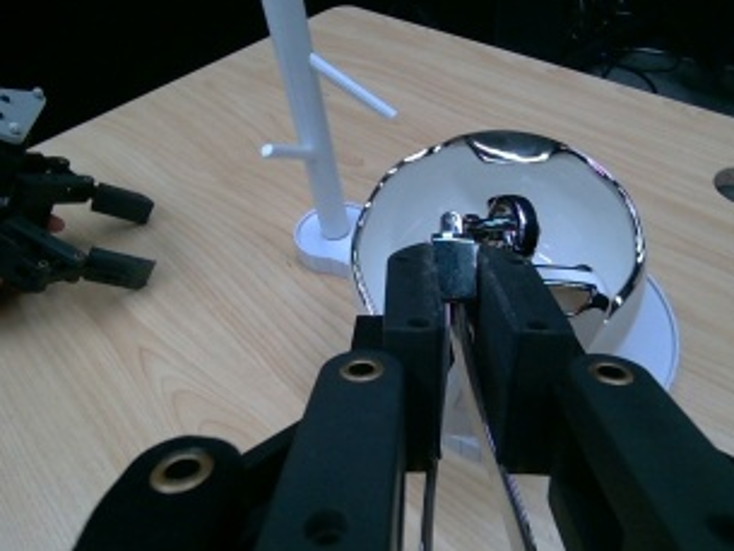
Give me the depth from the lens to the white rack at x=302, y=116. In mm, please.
It's 298 millimetres away.
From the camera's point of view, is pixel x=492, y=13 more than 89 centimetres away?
Yes.
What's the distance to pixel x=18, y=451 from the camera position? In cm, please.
Estimated at 30.4 centimetres.
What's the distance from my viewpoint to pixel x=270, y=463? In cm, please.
6.9 centimetres.
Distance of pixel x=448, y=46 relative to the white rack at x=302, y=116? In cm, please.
Somewhere around 33.7 centimetres.
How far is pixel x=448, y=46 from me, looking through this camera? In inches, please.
It's 22.2 inches away.
